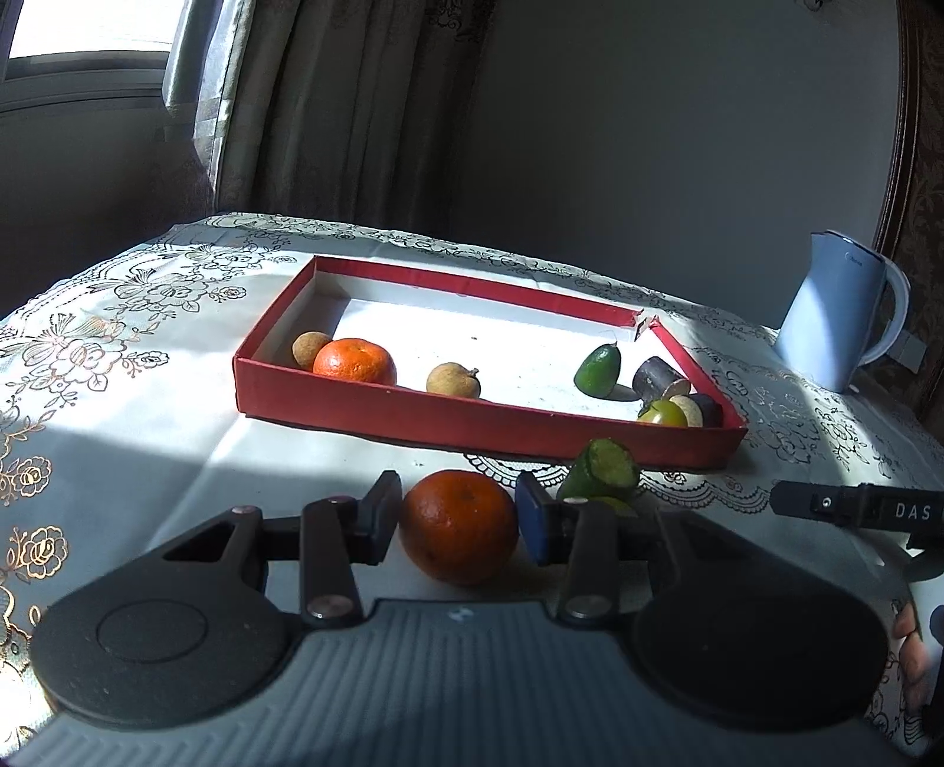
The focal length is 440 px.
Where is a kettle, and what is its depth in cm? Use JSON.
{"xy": [827, 325], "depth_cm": 49.3}
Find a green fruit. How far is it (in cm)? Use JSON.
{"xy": [597, 374], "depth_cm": 30.7}
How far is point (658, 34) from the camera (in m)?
0.95
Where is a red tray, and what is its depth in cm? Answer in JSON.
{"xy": [273, 390], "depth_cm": 20.8}
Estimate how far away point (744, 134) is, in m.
1.00
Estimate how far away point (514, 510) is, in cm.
14.0
